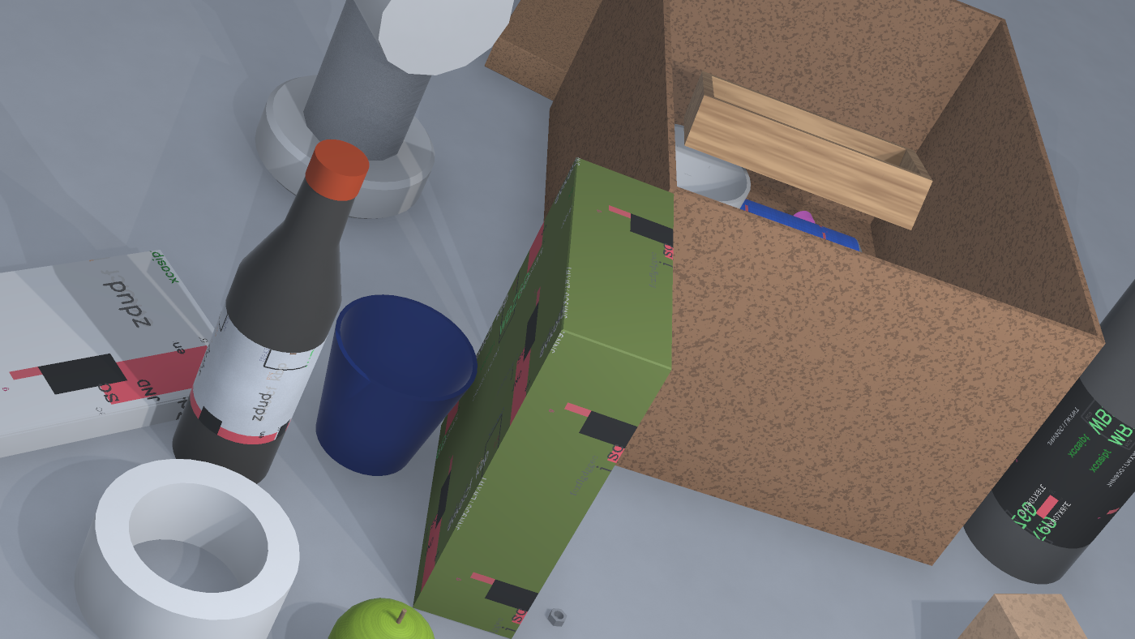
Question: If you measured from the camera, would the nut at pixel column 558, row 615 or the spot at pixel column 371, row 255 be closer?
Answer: The nut at pixel column 558, row 615

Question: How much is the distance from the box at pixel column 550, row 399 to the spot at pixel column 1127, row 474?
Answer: 486 mm

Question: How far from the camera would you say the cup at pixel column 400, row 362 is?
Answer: 1197 mm

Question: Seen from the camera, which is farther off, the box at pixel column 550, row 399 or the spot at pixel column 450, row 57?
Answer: The spot at pixel column 450, row 57

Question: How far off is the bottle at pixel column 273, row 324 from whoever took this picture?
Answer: 1033 mm

